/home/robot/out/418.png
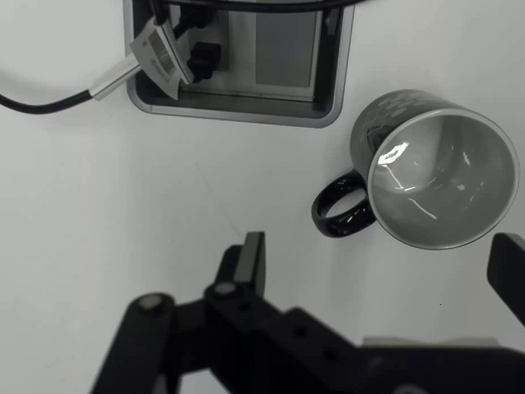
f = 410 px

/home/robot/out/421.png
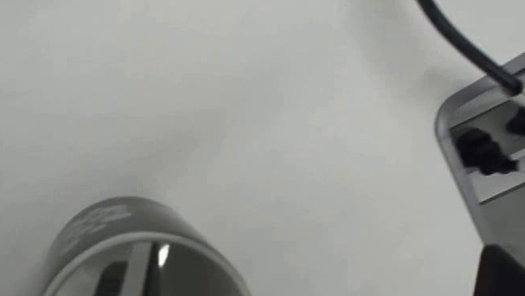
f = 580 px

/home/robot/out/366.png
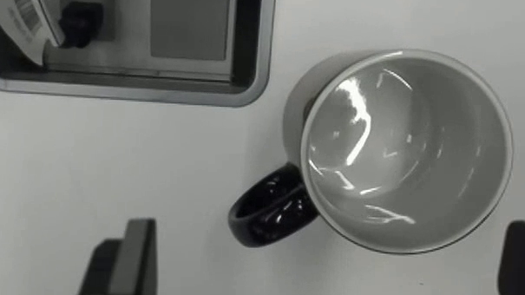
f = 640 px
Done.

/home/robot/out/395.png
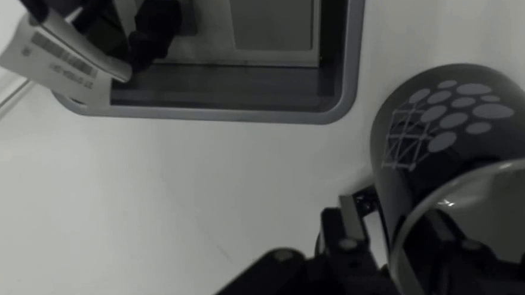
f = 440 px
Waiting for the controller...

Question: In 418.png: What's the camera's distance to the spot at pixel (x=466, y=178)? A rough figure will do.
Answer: approximately 26 centimeters

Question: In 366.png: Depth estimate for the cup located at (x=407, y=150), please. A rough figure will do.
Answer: approximately 34 centimeters

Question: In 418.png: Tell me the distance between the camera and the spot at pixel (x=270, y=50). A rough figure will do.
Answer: approximately 30 centimeters

